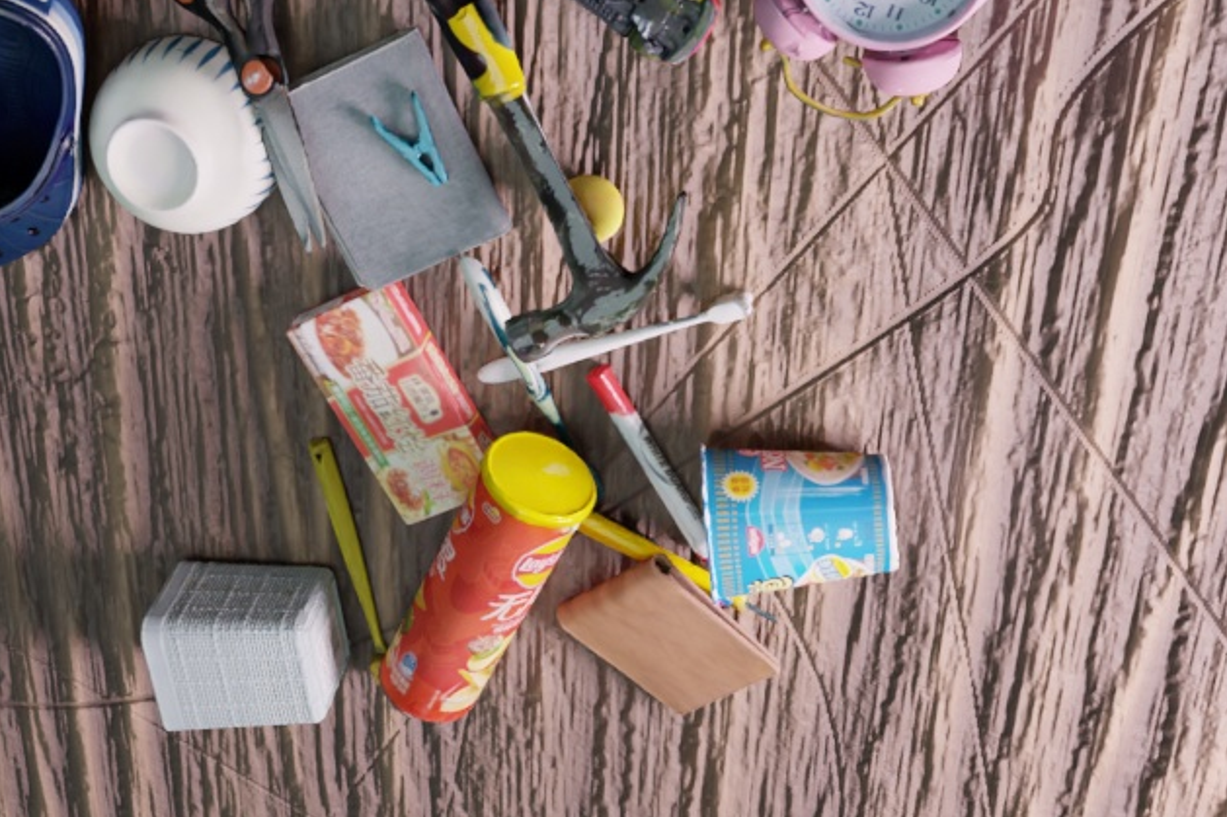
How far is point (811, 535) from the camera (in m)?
1.013
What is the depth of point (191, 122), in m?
1.011
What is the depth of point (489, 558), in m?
1.087
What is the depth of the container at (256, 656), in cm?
119.4
